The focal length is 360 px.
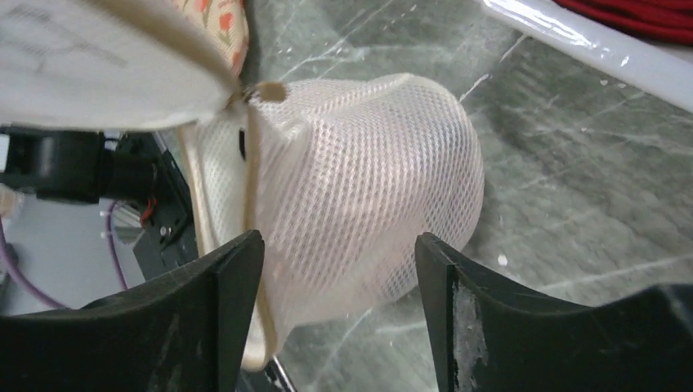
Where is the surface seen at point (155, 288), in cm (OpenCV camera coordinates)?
(-4.7, 2.3, 8.4)

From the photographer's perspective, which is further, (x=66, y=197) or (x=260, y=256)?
(x=66, y=197)

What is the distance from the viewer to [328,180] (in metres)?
0.176

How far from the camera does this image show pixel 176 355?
76 mm

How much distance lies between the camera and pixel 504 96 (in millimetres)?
279

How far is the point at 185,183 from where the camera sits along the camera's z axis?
0.449 metres

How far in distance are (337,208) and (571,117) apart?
193mm

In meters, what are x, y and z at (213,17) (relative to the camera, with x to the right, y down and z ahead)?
(-0.156, -0.198, 0.394)

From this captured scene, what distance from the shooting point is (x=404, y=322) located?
0.960ft

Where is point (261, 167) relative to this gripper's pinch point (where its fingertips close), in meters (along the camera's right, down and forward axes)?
(-0.035, -0.031, 0.010)

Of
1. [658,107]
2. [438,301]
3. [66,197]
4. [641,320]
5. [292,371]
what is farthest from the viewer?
[66,197]

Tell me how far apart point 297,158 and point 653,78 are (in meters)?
0.160

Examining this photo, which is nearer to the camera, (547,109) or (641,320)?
(641,320)

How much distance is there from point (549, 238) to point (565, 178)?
45mm

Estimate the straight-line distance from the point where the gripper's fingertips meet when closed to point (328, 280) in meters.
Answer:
0.043

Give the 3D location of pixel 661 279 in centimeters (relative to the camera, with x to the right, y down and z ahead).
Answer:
(19.3, 5.3, 21.9)

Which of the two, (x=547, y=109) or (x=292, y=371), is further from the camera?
(x=292, y=371)

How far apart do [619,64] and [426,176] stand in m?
0.102

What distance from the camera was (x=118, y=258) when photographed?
489 millimetres

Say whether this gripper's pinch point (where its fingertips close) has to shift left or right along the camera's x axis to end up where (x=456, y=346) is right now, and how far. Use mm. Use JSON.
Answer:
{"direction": "right", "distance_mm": 32}

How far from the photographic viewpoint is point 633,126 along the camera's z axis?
0.236 m

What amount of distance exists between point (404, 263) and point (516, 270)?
0.327ft

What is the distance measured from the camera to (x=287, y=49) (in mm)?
397

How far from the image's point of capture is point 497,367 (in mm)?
64

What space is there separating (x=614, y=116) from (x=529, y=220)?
91mm

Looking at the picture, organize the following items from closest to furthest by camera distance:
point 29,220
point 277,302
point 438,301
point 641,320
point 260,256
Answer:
point 641,320 → point 438,301 → point 260,256 → point 277,302 → point 29,220

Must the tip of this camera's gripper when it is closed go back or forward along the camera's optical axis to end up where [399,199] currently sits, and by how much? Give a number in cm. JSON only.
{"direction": "forward", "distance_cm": 4.4}
